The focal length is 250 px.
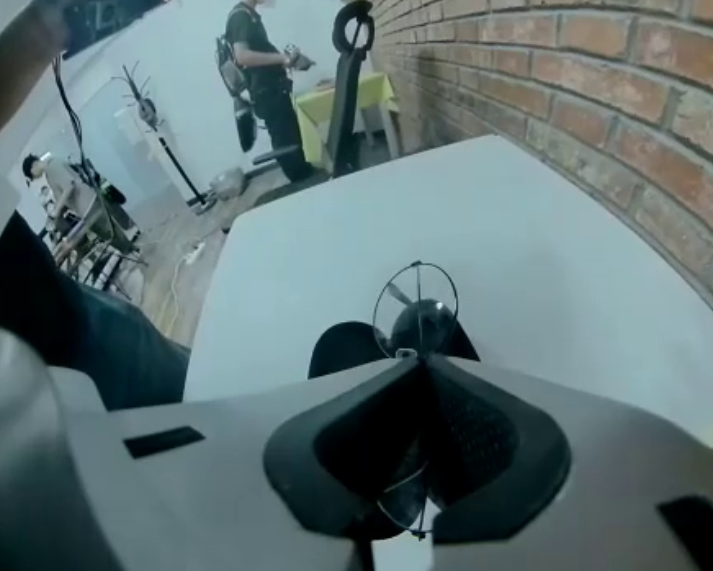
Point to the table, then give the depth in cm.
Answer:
[553,229], 24.3 cm

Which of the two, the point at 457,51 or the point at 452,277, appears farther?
the point at 457,51

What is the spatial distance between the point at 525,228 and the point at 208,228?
247.3 centimetres

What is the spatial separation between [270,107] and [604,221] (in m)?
1.917

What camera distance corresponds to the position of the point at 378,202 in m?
0.389

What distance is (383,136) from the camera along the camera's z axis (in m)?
2.309

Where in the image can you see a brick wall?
(686,31)

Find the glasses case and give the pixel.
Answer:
(339, 352)

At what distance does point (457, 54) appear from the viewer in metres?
0.426

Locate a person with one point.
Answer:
(267, 49)

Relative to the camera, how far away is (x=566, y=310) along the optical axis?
7.55 inches

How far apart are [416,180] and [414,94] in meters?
0.873

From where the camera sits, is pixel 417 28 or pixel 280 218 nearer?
pixel 280 218

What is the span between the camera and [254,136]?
1.664 m

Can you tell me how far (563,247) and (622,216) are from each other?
0.112m

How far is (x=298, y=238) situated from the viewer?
1.302ft

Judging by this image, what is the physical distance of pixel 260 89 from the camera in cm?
135.3

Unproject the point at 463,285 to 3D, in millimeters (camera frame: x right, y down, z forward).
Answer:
(115, 3, 254)

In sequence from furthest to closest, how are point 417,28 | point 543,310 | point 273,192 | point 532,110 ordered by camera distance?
1. point 273,192
2. point 417,28
3. point 532,110
4. point 543,310

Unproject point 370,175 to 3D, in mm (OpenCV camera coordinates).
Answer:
(20, -208, 446)

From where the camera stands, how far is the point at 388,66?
117.4cm
